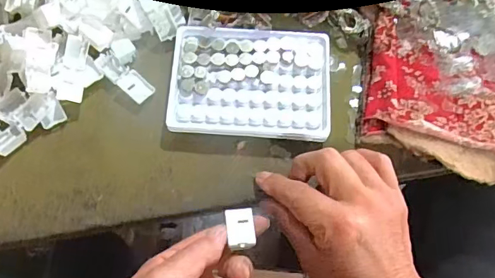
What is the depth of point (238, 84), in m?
0.370
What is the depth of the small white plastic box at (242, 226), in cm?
31.7
